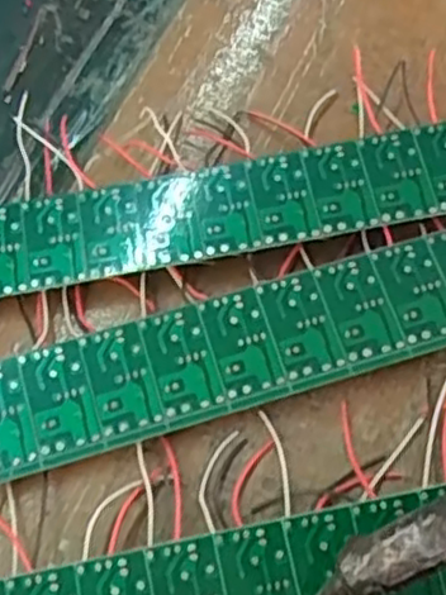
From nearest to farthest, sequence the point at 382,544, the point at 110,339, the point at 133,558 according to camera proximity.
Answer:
the point at 382,544 → the point at 133,558 → the point at 110,339

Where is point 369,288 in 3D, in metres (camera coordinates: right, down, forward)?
(0.049, -0.003, 0.279)

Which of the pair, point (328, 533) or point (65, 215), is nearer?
point (328, 533)

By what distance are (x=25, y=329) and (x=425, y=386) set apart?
137mm

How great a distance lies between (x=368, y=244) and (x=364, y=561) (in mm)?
117

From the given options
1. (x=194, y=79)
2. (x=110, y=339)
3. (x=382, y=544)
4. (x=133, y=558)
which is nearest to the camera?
(x=382, y=544)

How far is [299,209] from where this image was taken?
288mm

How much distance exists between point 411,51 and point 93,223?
15.1cm

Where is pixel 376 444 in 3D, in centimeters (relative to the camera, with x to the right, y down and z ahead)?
(5.0, 4.8, 27.2)

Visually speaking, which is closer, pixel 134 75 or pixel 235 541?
pixel 235 541

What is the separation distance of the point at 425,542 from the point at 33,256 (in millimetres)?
158

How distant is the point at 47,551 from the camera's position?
0.855 feet

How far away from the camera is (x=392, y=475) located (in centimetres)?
26.6

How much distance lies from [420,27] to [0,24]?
0.177m

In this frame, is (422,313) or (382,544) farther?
(422,313)

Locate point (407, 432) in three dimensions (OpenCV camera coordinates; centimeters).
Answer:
(6.0, 4.4, 27.3)

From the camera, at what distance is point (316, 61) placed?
1.088 feet

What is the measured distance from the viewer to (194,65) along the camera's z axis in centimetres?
33.1

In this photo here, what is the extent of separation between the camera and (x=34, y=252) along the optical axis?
11.22 inches

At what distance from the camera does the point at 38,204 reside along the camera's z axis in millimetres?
292

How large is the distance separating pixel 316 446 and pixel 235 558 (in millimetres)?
48

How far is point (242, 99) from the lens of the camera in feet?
1.064

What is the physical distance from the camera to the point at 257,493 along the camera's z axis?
26.5 centimetres
